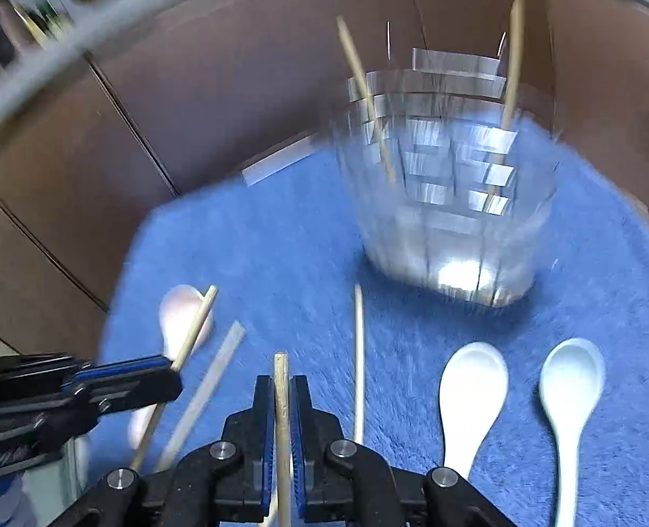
**Question:** Is the spot at pixel (51,192) nearer to the camera than the spot at pixel (37,405), or the other way round?
**Answer:** From the camera's viewpoint, the closer of the spot at pixel (37,405) and the spot at pixel (51,192) is the spot at pixel (37,405).

**Question:** Is the separation between the spot at pixel (183,91) and the camera under 20 cm?
**Answer:** Nope

**Question:** Check: the spot at pixel (303,117) nearer than 30 cm to camera?
**Answer:** Nope

